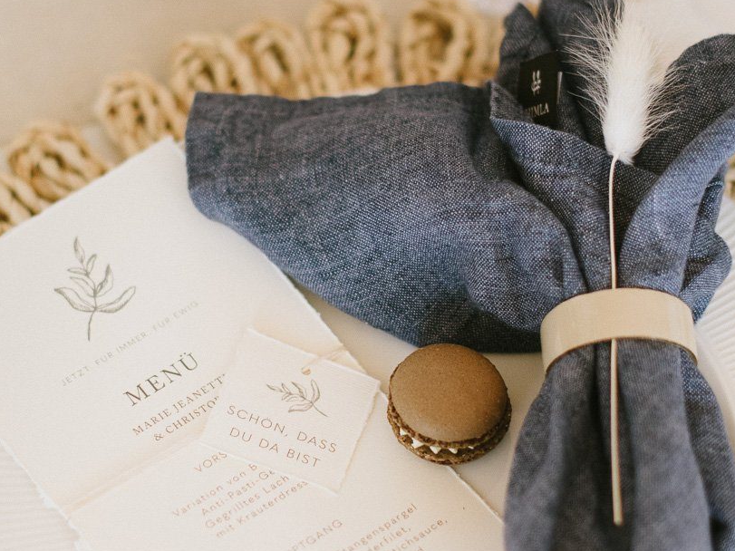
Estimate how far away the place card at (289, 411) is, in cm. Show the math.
Edges: (222, 382), (361, 436)
True span ~ 6.1 cm
Span in pixels = sqrt((361 - 222)**2 + (436 - 382)**2) = 149 px
Focal length ~ 1370 px
Depth = focal length * true span / span in pixels = 1370 * 6.1 / 149 = 56.1 cm
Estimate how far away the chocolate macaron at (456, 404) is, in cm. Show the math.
Edges: (387, 405), (511, 405)
True span ~ 4.8 cm
Span in pixels = 511 - 387 = 124 px
Depth = focal length * true span / span in pixels = 1370 * 4.8 / 124 = 53.0 cm
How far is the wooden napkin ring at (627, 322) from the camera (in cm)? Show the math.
Edges: (540, 331), (693, 322)
True span ~ 5.8 cm
Span in pixels = sqrt((693 - 540)**2 + (331 - 322)**2) = 153 px
Depth = focal length * true span / span in pixels = 1370 * 5.8 / 153 = 51.9 cm
